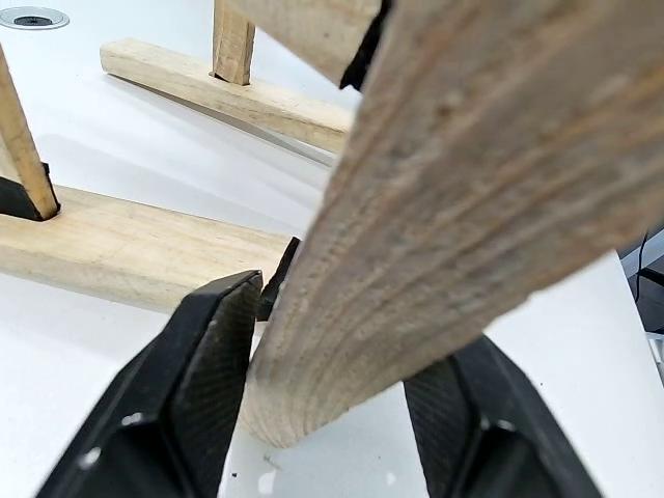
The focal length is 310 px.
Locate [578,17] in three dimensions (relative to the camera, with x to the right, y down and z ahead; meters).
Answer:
(0.054, -0.054, 0.067)

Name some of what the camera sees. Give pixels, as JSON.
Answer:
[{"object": "seat board", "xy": [455, 208]}, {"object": "leg", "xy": [115, 249]}]

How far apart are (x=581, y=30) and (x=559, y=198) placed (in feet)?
0.122

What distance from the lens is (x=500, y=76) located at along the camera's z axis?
0.072 metres

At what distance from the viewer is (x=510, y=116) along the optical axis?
75 millimetres

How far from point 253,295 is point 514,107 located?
0.268ft

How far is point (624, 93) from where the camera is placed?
69 mm

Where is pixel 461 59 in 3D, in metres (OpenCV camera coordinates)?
(0.032, -0.050, 0.076)

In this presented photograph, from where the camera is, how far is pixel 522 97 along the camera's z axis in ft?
0.235

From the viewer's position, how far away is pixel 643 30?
0.208 ft

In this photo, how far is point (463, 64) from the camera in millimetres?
76

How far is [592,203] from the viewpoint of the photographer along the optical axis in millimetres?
80

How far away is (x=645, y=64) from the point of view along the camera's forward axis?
66 mm

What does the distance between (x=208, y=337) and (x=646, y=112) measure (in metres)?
0.106
